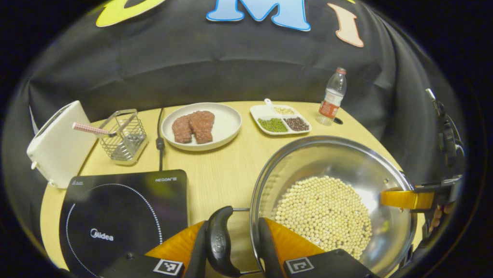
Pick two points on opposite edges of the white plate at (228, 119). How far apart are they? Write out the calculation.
True size: about 22.7 cm
Edge pixels: (161, 131), (241, 121)
Size in the image = sqrt((241 - 161)^2 + (131 - 121)^2) = 81 px
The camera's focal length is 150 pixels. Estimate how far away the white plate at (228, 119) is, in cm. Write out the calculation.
Depth = focal length * true size / size in the image = 150 * 22.7 / 81 = 42.0 cm
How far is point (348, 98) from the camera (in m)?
0.57
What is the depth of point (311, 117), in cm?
50.0
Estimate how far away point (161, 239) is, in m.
0.16
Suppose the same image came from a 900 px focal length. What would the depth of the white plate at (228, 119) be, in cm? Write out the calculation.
Depth = focal length * true size / size in the image = 900 * 22.7 / 81 = 252.2 cm
